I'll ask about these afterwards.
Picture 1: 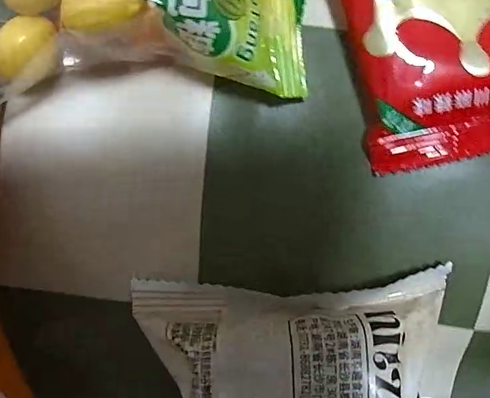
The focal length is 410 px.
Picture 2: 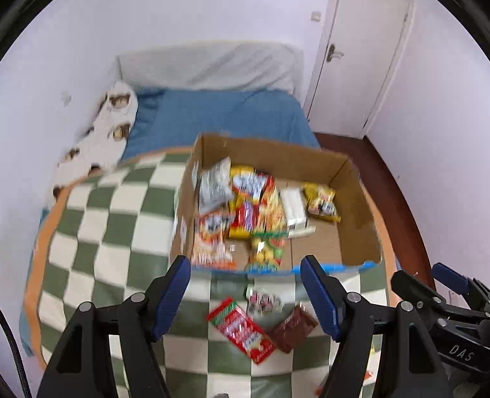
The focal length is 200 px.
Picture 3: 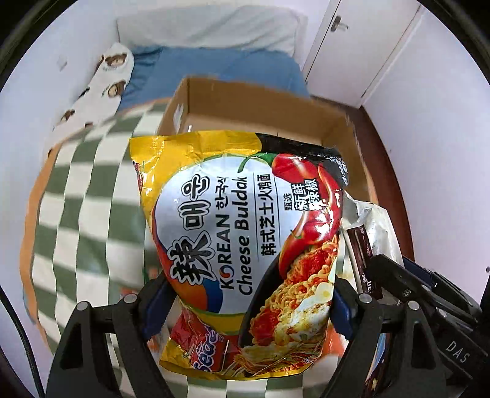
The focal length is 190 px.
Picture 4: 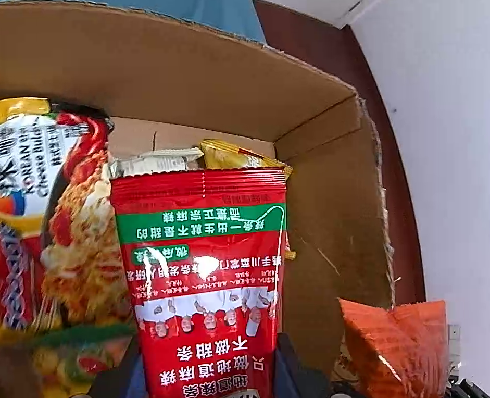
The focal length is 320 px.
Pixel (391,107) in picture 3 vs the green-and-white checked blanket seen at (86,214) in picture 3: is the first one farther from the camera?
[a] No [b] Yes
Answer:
[b]
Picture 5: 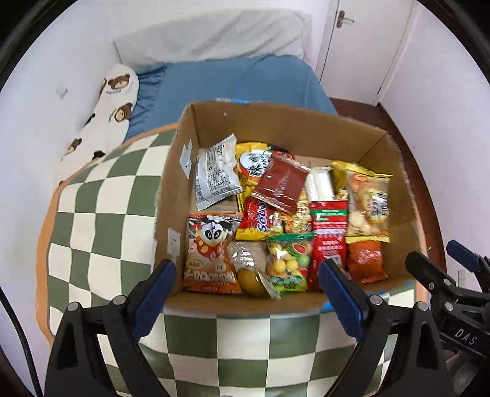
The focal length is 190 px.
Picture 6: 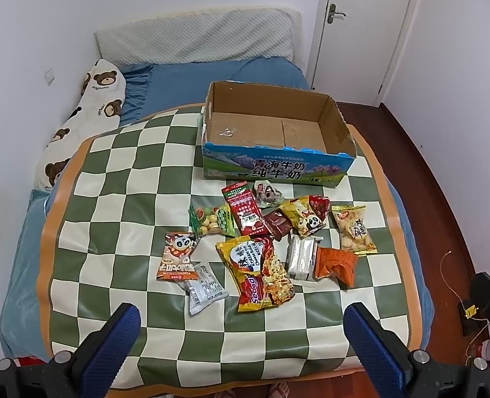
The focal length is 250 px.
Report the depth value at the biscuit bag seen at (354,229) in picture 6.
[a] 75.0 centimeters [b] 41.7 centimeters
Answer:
[b]
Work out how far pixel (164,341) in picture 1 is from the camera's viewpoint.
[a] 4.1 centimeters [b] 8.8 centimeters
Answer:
[b]
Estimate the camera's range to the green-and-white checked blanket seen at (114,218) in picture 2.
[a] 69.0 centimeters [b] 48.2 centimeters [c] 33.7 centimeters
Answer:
[c]
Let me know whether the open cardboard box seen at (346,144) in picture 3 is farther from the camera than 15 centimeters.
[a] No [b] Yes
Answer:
[b]
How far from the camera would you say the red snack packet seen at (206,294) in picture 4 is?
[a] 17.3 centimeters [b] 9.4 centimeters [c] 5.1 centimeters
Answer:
[b]
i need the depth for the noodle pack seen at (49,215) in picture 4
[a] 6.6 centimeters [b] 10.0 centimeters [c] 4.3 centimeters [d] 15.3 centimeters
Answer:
[d]
